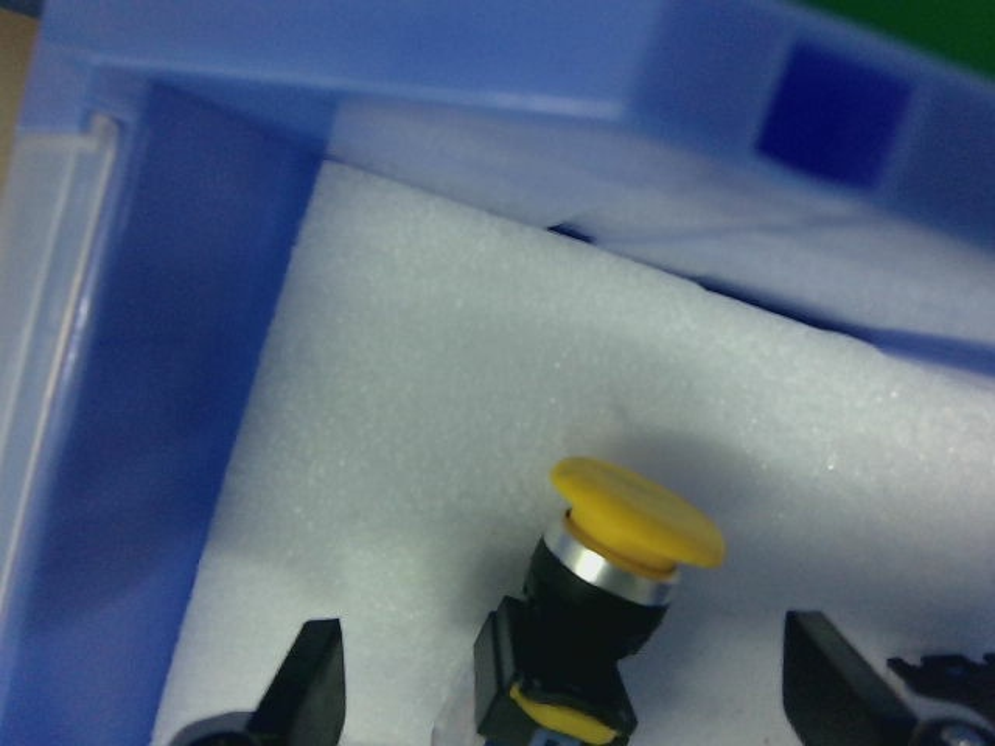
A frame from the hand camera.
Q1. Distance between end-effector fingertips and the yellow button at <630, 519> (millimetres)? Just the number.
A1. 40

